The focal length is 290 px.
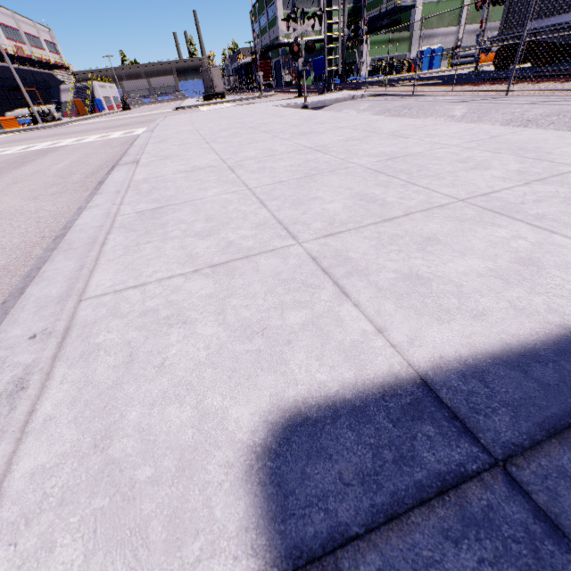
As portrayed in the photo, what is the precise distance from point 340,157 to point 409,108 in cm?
664

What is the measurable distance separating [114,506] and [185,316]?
725mm

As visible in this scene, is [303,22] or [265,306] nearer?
[265,306]

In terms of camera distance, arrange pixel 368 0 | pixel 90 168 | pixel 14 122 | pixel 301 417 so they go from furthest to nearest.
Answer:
pixel 368 0, pixel 14 122, pixel 90 168, pixel 301 417

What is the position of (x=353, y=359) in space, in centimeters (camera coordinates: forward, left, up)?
(101, -24, -26)

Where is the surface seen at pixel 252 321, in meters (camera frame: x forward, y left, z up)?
(1.23, 0.14, -0.16)

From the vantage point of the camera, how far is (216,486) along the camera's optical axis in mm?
734

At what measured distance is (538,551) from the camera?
0.58 meters

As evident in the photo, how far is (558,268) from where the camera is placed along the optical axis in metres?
1.30

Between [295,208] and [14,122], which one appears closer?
[295,208]

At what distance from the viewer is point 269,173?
3.25 m

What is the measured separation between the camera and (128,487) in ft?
2.48

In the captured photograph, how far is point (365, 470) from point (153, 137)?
907 centimetres

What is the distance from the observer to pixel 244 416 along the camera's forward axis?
0.88 metres

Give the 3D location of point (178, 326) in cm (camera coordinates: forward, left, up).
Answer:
(126, 47, -18)

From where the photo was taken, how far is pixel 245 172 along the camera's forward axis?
3.41 m

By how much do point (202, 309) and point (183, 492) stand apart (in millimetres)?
752

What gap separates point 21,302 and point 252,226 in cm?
140

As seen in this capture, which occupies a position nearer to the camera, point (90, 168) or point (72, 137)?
point (90, 168)

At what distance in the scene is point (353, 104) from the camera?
11.6 meters

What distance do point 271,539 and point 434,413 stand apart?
21.1 inches

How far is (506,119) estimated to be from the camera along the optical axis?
560cm

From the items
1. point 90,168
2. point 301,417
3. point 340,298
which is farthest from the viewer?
point 90,168
